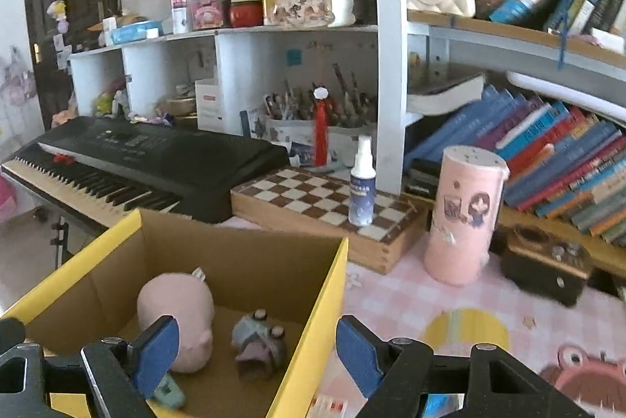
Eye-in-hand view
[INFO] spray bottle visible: Yes.
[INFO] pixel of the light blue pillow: Light blue pillow not visible.
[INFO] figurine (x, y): (262,343)
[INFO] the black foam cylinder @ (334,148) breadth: Not in this picture.
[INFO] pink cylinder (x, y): (465,219)
